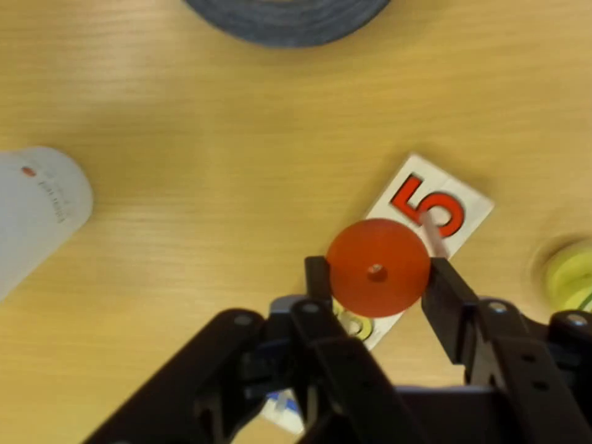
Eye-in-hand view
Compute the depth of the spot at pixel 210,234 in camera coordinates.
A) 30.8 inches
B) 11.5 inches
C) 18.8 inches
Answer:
B)
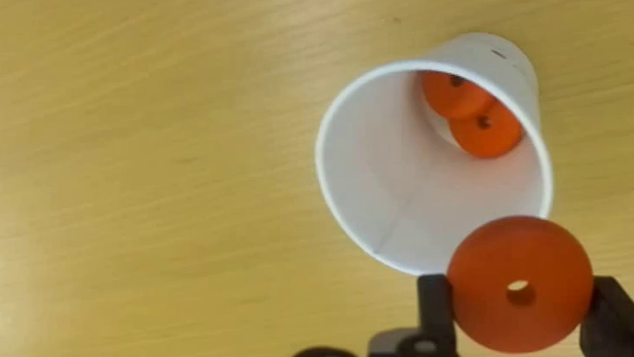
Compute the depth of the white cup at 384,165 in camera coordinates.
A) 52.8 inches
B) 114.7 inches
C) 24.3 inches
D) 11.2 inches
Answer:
D)
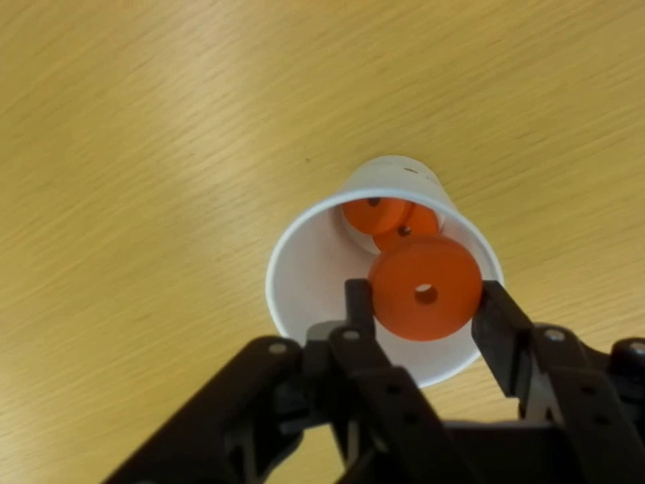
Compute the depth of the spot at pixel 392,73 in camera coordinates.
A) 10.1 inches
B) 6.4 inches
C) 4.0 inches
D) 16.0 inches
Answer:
A)
